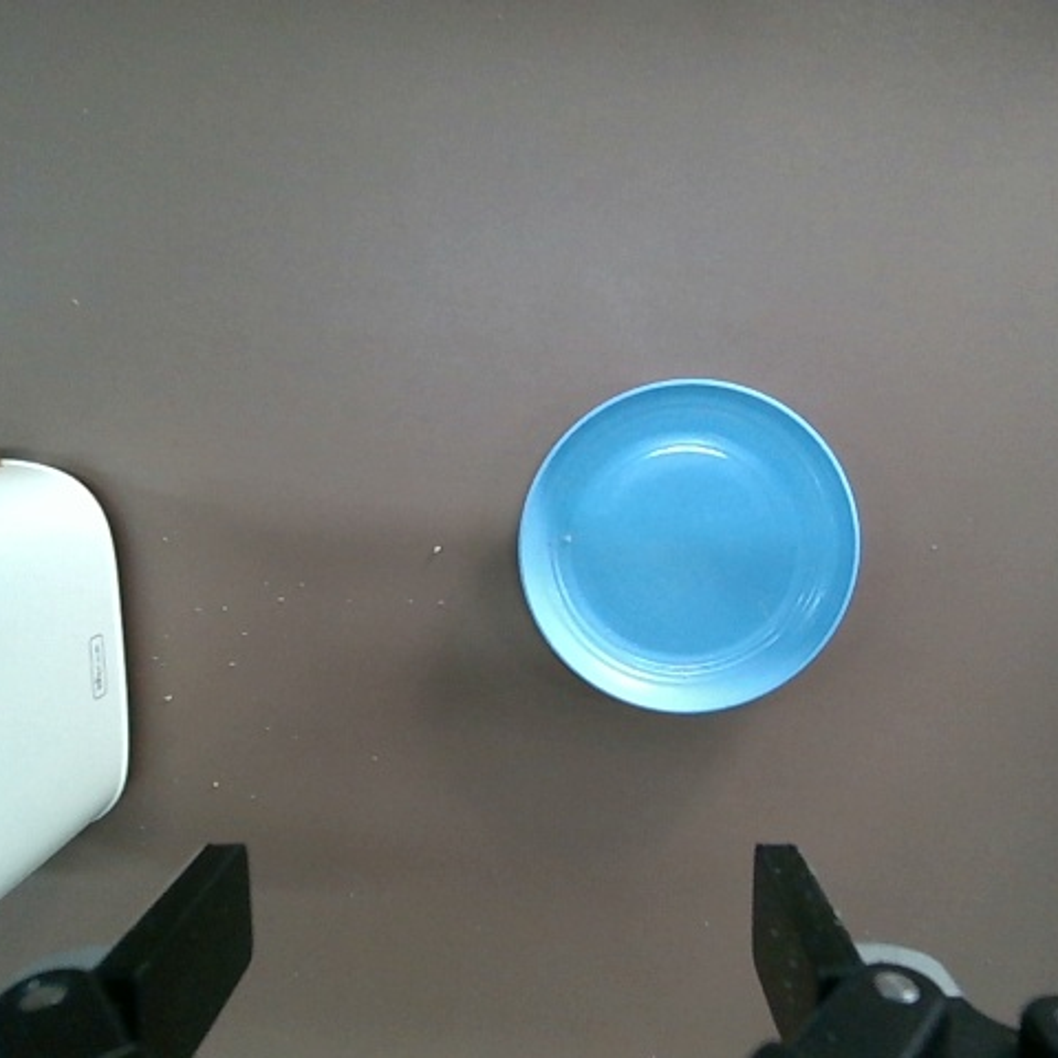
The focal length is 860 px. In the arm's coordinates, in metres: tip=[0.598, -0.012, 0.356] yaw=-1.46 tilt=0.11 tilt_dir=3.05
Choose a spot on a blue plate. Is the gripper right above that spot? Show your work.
Blue plate: pixel (691, 541)
Where the gripper would land: (553, 529)
Offset right in the image ~ 0.082 m
Offset up in the image ~ -0.010 m
Image right, in the arm's axes = (cos(yaw), sin(yaw)) = (cos(-1.46), sin(-1.46)) = (0.111, -0.994)
Image up, in the arm's axes = (-sin(yaw), cos(yaw)) = (0.994, 0.111)
Move = offset right * image right + offset up * image up = 0.082 * (0.111, -0.994) + (-0.010) * (0.994, 0.111) = (-0.001, -0.083) m
Goal = tip + move = (0.598, -0.012) + (-0.001, -0.083) = (0.597, -0.095) m
Distance to move = sqrt((-0.001)**2 + (-0.083)**2) = 0.083 m
Lined up (within 0.02 m)? 0.083 >= 0.02, so no
